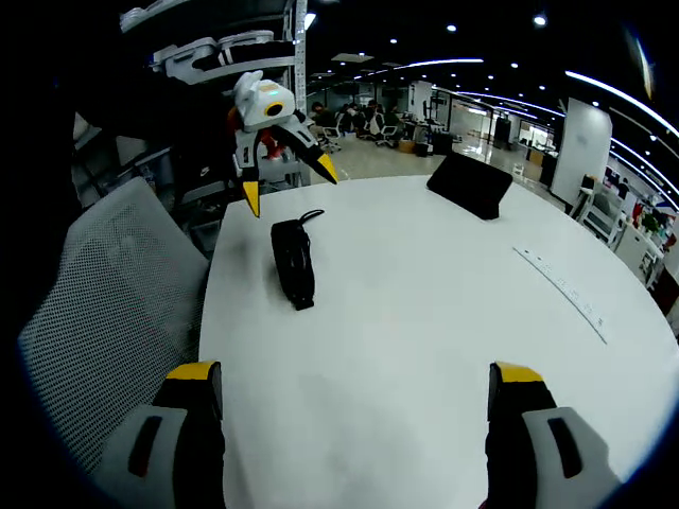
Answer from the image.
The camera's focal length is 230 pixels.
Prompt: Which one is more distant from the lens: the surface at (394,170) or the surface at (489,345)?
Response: the surface at (394,170)

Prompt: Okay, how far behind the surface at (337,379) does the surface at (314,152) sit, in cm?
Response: 7 cm

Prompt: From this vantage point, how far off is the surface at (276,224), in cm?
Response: 29 cm

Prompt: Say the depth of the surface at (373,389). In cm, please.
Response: 20 cm

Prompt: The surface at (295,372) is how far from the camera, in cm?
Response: 21 cm

